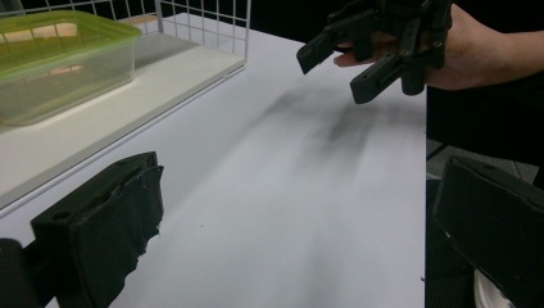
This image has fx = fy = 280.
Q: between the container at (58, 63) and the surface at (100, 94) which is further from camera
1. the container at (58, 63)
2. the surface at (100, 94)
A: 2.
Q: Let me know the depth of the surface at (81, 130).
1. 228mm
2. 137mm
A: 1.
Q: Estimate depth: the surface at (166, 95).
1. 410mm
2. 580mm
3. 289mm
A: 3.
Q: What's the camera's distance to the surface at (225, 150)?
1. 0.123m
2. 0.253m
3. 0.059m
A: 2.
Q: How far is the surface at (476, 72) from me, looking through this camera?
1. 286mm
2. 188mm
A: 1.
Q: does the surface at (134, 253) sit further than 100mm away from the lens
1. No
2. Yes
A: 1.
